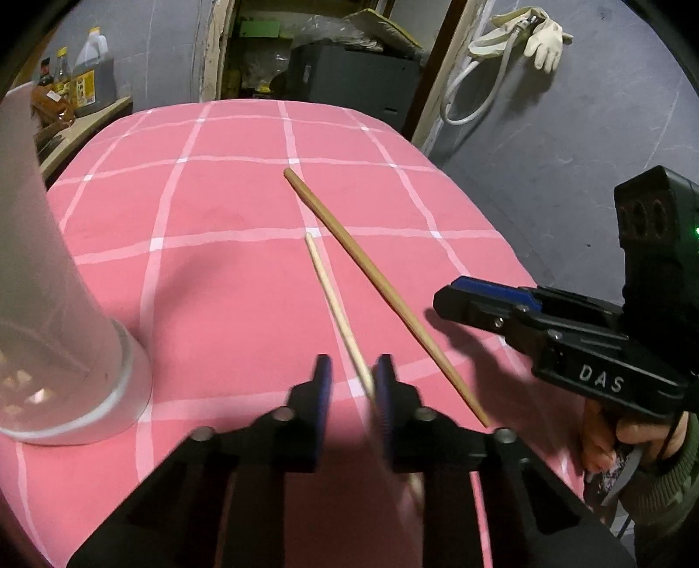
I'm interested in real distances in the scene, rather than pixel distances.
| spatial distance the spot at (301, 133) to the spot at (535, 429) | 34.5 cm. |
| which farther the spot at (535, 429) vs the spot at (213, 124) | The spot at (213, 124). |
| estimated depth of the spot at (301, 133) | 26.0 cm. |
